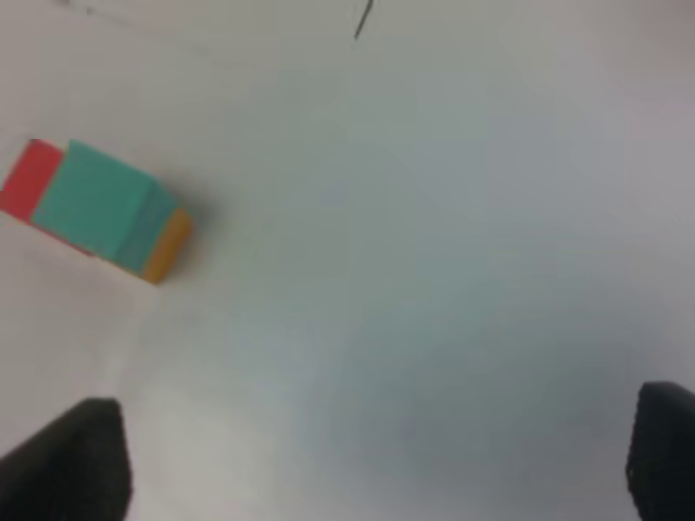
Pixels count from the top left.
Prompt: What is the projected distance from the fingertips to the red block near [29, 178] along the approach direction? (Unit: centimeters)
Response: 22.7

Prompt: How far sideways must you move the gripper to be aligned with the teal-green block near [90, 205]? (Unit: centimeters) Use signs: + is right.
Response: -11.1

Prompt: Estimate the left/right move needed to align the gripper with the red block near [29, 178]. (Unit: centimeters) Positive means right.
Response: -15.4

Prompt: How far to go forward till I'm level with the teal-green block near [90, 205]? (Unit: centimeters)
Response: 18.5

